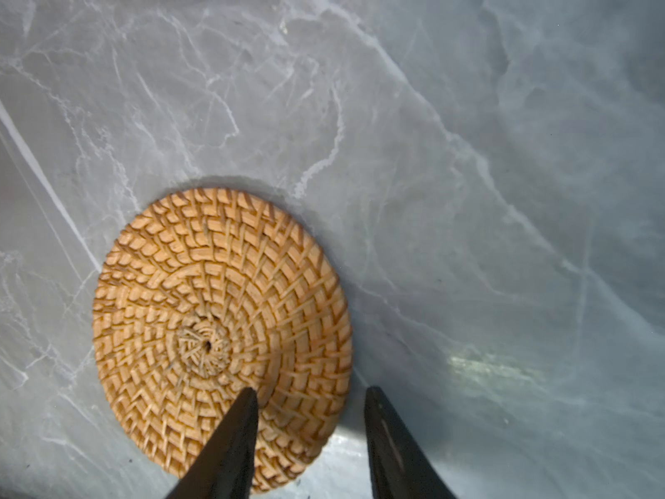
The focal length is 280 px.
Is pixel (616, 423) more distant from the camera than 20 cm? No.
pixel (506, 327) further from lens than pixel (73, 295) No.
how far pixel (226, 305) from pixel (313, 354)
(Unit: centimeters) ~3.5 cm.
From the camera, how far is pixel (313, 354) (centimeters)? ~9.7 cm.
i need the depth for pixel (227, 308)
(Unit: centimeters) ~10.0 cm.
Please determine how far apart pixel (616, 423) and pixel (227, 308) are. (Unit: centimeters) ~12.8 cm.
